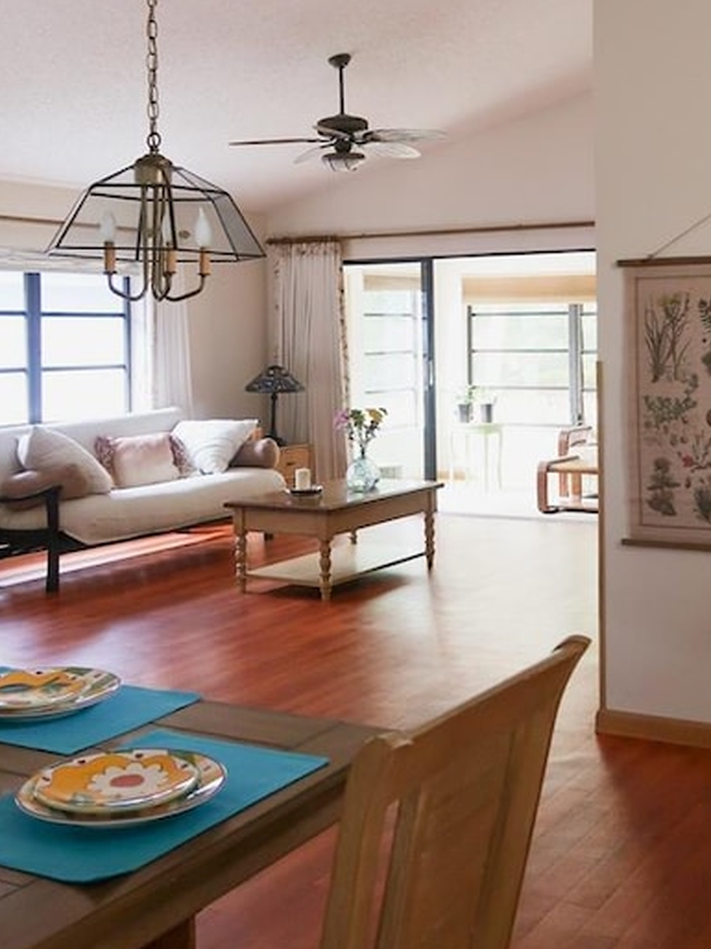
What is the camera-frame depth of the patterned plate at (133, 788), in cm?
160.9
